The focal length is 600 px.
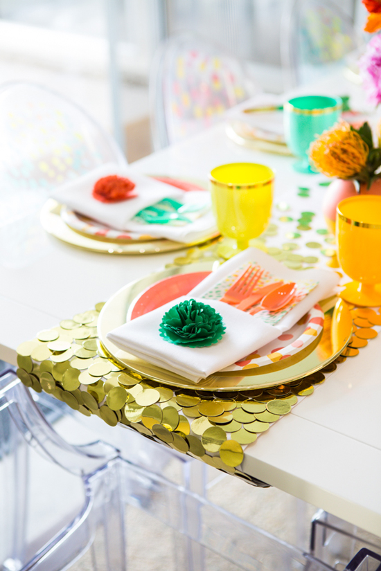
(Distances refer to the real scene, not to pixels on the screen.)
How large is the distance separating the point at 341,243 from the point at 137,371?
338 millimetres

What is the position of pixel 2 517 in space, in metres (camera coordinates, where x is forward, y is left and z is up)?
(1.13, 0.35, -0.44)

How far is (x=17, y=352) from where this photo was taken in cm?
75

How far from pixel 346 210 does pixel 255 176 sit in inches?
7.7

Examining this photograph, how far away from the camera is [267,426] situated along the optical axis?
629 millimetres

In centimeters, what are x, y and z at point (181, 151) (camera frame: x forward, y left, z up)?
(143, 2, 32)

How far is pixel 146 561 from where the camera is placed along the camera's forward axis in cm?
141

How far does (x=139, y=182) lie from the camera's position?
1.15m

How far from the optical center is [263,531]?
1.01 meters

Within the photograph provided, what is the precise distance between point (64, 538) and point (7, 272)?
478mm

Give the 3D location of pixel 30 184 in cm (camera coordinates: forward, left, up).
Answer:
(139, 37, 23)

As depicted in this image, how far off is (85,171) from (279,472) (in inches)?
42.1

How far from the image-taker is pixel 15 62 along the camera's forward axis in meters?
2.60

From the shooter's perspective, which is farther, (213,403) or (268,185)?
(268,185)

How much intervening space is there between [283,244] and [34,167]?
0.68 m

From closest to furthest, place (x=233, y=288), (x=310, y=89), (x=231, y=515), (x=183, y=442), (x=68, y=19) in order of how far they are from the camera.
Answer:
(x=183, y=442) → (x=233, y=288) → (x=231, y=515) → (x=310, y=89) → (x=68, y=19)

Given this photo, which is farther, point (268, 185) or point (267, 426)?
point (268, 185)

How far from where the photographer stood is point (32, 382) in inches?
29.3

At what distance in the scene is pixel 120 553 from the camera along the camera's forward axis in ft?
3.91

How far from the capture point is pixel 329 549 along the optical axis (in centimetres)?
102

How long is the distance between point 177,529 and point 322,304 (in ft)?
1.99

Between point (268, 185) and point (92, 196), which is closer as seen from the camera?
point (268, 185)

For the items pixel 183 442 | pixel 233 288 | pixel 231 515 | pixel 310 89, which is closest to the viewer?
pixel 183 442
